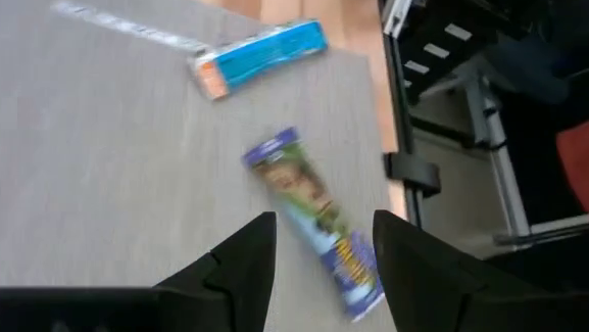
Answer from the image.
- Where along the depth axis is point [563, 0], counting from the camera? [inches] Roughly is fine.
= 18
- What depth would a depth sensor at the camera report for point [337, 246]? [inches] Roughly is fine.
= 9
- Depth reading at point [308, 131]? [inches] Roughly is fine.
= 11
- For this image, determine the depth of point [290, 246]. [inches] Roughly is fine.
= 9
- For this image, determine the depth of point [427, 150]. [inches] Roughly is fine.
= 64
